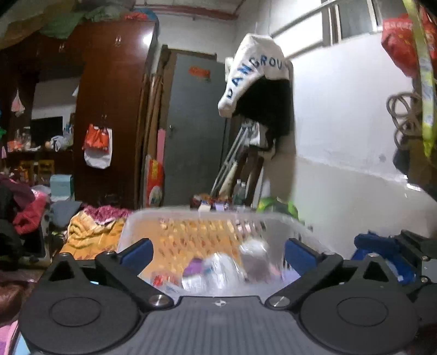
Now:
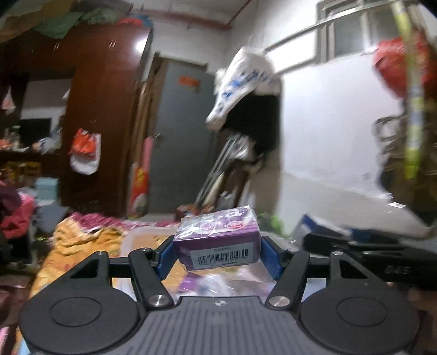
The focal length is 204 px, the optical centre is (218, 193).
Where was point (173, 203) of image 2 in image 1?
[188, 194]
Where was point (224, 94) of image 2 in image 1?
[233, 80]
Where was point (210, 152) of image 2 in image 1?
[224, 141]
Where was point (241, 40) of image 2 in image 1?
[248, 28]
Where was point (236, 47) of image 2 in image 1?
[243, 34]
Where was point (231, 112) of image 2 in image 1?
[242, 99]
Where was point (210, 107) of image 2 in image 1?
[220, 95]
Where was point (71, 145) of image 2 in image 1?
[83, 141]
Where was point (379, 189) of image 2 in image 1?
[396, 171]
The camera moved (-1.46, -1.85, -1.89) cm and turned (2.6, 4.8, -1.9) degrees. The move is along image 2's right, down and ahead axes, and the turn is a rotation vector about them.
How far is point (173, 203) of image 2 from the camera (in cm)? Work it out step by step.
In image 1: (188, 194)
Lens distortion: small
Corrected for the turn = (188, 194) rotated by (-2.6, -4.8, 1.9) degrees = (170, 202)
Shift in x = 170 - 173 = -3 px, too small to triangulate
Depth ≈ 261.2 cm
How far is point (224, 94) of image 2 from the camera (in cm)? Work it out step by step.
In image 1: (233, 80)
Lens distortion: too large to triangulate
Depth ≈ 103.6 cm
